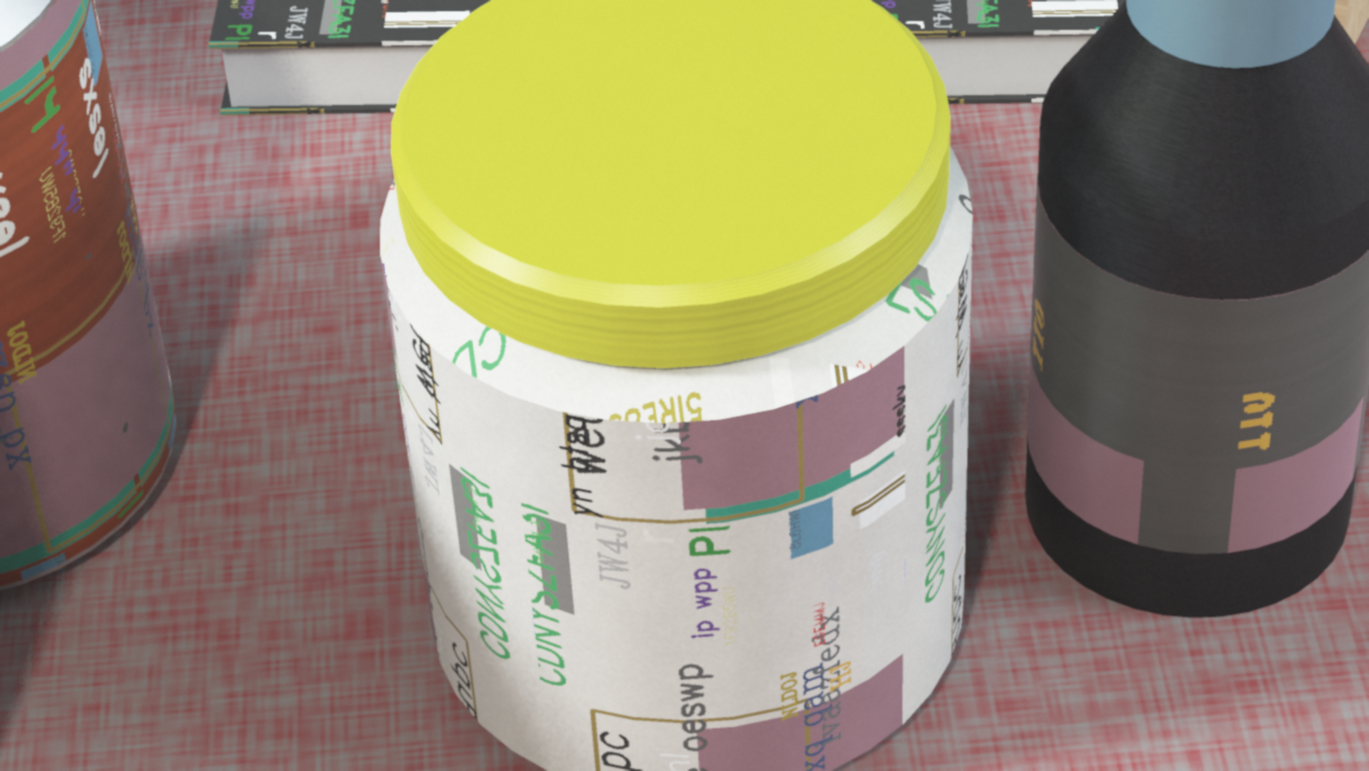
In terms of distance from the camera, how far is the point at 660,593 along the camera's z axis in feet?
1.561

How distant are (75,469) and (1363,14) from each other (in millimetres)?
264

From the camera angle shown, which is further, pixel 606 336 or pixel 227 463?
pixel 227 463

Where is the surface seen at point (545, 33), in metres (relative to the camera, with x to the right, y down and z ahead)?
(-0.020, -0.051, 0.483)

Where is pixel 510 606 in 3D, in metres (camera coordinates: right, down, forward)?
(-0.025, 0.032, 0.490)

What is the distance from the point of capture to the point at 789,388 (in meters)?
0.454

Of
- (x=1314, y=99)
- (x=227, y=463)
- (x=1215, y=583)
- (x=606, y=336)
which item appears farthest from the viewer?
(x=227, y=463)

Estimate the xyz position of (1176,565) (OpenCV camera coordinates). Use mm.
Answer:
(78, 28, 530)

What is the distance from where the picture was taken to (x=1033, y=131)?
629 millimetres

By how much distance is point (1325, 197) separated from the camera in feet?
1.589

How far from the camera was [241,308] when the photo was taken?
60.2 cm

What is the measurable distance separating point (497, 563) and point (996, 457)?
0.376 feet

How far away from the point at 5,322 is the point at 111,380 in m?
0.030

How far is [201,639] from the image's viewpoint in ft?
1.783

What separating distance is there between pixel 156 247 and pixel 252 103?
0.042m

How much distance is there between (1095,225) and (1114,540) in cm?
6.3

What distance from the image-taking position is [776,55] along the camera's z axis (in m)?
0.477

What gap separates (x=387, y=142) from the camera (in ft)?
2.082

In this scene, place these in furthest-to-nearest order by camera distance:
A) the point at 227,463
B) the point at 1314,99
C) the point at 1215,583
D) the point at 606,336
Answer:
the point at 227,463 → the point at 1215,583 → the point at 1314,99 → the point at 606,336

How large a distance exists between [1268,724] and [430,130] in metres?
0.163

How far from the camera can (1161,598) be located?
1.759 feet

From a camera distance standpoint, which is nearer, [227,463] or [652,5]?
[652,5]

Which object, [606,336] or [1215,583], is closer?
[606,336]
